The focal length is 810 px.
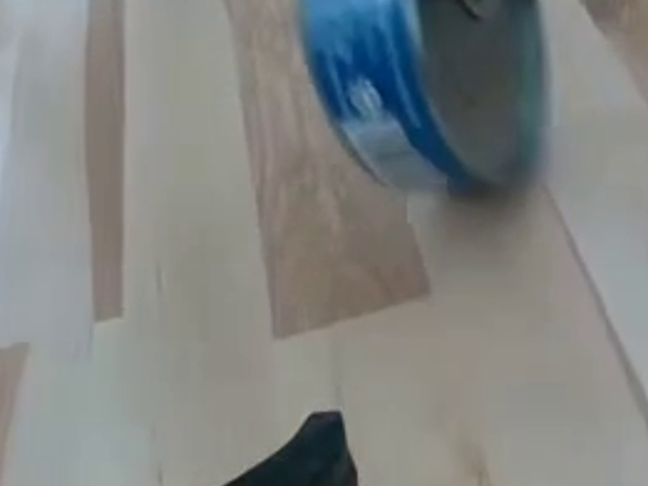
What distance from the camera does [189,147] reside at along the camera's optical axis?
0.30 m

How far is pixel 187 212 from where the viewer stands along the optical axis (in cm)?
27.9

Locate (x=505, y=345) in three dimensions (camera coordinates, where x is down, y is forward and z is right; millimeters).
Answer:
(27, 209, 48)

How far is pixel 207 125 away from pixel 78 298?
81 mm

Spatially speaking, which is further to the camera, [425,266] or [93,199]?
[93,199]

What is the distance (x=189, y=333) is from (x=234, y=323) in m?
0.01

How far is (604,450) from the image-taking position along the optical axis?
181 millimetres

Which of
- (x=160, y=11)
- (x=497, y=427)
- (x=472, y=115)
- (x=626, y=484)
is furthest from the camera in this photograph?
(x=160, y=11)

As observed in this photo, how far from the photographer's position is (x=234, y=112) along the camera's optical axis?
0.31m

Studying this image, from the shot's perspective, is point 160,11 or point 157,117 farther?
point 160,11

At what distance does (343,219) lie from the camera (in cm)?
25.9

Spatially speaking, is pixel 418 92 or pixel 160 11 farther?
pixel 160 11

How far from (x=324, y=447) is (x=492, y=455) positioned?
105 mm

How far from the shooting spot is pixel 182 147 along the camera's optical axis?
0.996 ft

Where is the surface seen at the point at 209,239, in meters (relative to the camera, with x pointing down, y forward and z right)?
(-0.001, 0.268, -0.034)

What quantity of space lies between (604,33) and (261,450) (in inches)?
7.63

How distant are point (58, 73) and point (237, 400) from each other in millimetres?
191

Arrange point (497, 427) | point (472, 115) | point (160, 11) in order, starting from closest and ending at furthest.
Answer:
point (497, 427) → point (472, 115) → point (160, 11)

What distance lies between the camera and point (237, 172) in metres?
0.29

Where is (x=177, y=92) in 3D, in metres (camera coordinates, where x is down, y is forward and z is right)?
(-0.055, 0.327, -0.052)

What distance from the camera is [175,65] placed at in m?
0.34

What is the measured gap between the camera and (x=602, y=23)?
294 mm

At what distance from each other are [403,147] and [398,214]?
47mm
